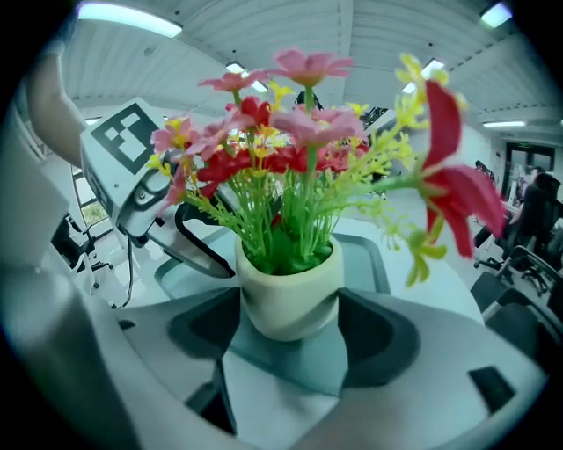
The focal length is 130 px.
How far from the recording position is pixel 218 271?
0.126m
